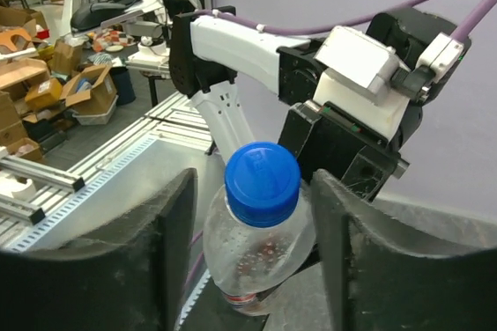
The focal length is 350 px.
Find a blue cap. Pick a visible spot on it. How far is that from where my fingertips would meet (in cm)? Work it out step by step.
Where the fingertips would meet: at (253, 176), depth ≈ 14.9 cm
Blue cap: at (263, 174), depth ≈ 13.4 cm
Forward = object depth - fingertip depth = 13.4 - 14.9 = -1.5 cm
Right of the fingertips ≈ 0.4 cm
Down from the fingertips ≈ -0.2 cm
Total distance = √(forward² + right² + down²) = √((-1.5)² + 0.4² + (-0.2)²) = 1.6 cm
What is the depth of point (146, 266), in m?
0.081
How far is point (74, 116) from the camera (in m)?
2.557
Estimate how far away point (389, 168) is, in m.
0.204
